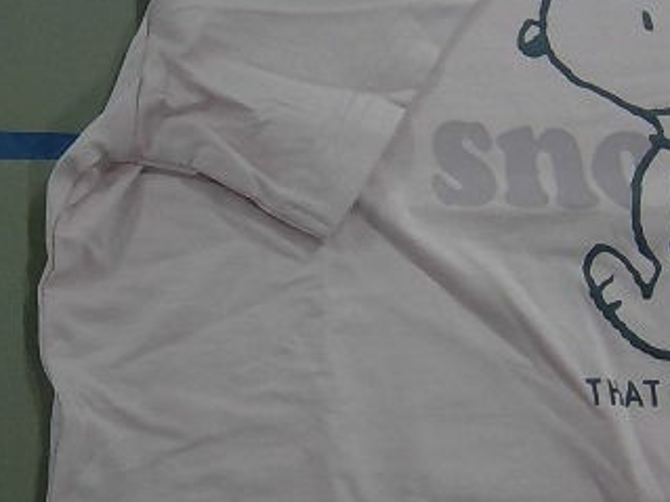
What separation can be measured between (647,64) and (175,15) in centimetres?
19.8

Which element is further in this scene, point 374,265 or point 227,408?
point 374,265

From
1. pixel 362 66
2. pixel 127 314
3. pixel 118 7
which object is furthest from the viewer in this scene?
pixel 362 66

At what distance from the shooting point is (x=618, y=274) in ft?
1.29

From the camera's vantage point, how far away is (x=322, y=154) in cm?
36.2

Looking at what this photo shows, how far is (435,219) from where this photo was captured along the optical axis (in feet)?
1.23

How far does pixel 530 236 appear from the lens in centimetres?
38.5

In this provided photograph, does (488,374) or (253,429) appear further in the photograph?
(488,374)

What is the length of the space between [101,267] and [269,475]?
92mm

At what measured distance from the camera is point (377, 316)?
1.180ft

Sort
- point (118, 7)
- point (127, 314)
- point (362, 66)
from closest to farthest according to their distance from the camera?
point (127, 314) < point (118, 7) < point (362, 66)

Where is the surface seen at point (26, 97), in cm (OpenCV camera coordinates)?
(-10.9, -5.5, 33.8)

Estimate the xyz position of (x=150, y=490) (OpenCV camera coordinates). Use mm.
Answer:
(-61, 80, 322)

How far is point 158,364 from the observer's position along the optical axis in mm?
330

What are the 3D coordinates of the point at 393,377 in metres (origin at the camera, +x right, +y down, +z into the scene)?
(0.021, 0.045, 0.357)

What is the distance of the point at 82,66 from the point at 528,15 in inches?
7.17

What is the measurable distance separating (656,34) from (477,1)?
80 millimetres

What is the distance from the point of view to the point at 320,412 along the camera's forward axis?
346 mm

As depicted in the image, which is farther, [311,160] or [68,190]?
[311,160]

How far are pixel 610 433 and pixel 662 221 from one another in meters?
0.09

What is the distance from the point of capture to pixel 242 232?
0.35 meters

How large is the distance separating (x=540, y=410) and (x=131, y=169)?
175mm

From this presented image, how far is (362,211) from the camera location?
36.5 centimetres
